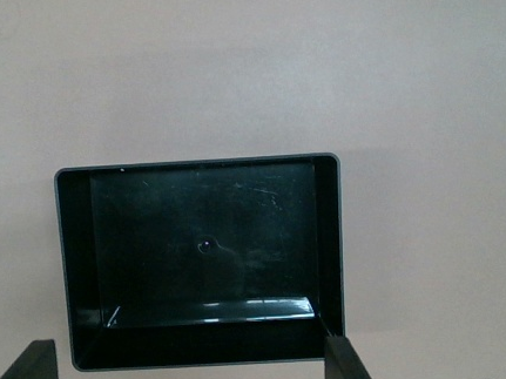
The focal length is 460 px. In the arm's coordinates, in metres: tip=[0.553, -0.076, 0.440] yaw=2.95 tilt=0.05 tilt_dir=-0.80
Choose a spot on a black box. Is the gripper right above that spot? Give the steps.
Black box: pixel (195, 342)
Where the gripper would land: (224, 196)
Offset right in the picture ≈ -0.037 m
Offset up in the picture ≈ -0.174 m
Picture right, in the arm's axes = (cos(yaw), sin(yaw)) = (cos(2.95), sin(2.95)) = (-0.982, 0.190)
Picture up, in the arm's axes = (-sin(yaw), cos(yaw)) = (-0.190, -0.982)
Move = offset right * picture right + offset up * picture up = -0.037 * (-0.982, 0.190) + (-0.174) * (-0.190, -0.982) = (0.069, 0.164) m
Goal = tip + move = (0.553, -0.076) + (0.069, 0.164) = (0.622, 0.088) m
Distance to move = sqrt(0.069^2 + 0.164^2) = 0.178 m
Lined up (within 0.02 m)? 0.178 >= 0.02, so no
